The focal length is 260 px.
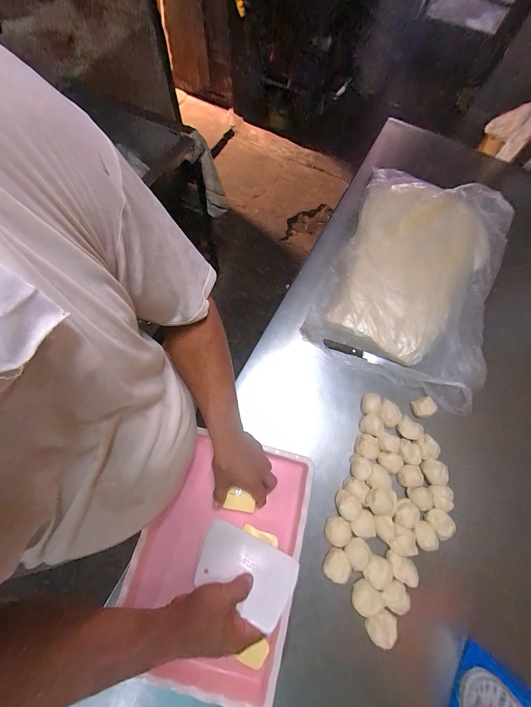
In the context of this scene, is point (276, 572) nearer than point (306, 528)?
Yes

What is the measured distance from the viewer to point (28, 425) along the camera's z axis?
0.161 m

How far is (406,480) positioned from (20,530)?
576 mm

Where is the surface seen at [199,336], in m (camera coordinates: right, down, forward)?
(-0.089, -0.023, 0.349)

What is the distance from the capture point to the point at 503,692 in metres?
0.387

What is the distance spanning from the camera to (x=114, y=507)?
0.885 ft

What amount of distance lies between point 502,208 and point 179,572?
1095 mm

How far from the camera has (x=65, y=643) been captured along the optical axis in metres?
0.275

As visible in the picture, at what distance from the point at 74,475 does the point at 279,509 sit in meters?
0.381

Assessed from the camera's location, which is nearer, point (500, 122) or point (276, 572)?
point (276, 572)

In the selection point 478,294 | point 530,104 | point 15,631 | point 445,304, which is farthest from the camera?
point 530,104

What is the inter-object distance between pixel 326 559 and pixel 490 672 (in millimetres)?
285

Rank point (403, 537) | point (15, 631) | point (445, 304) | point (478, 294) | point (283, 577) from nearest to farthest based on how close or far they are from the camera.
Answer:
point (15, 631) < point (283, 577) < point (403, 537) < point (445, 304) < point (478, 294)

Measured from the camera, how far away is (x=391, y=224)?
678 millimetres

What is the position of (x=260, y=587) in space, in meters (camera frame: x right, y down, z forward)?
(-0.007, 0.338, 0.373)

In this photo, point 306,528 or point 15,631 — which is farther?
point 306,528

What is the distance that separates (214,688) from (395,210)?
3.395 ft

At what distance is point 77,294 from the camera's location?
0.170 m

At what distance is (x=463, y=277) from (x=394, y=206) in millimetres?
259

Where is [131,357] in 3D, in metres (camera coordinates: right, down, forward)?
(-0.115, 0.003, 0.222)

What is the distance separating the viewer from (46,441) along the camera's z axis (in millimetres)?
181

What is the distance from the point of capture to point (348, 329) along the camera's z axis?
57.9 cm

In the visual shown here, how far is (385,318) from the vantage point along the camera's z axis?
581 mm
